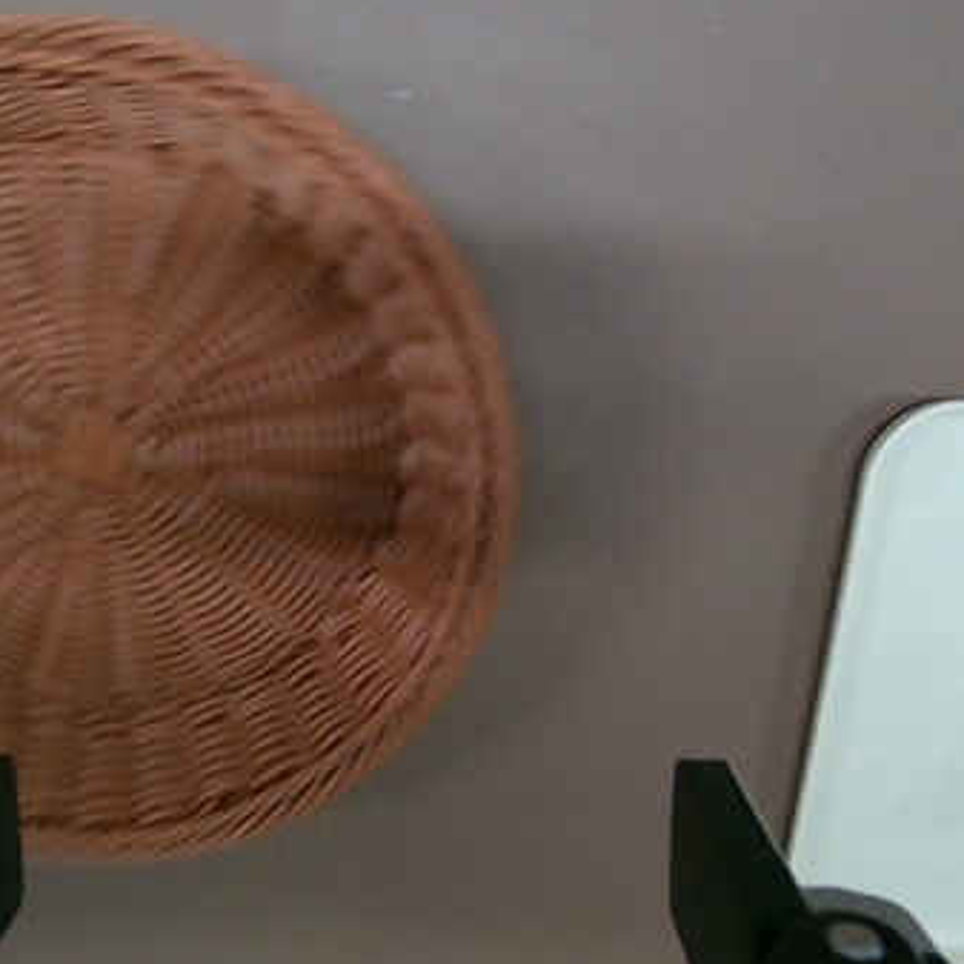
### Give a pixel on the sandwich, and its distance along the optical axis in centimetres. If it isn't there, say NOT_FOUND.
NOT_FOUND

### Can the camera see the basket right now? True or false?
True.

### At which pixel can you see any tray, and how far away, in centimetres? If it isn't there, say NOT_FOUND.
[959, 662], 45.6cm

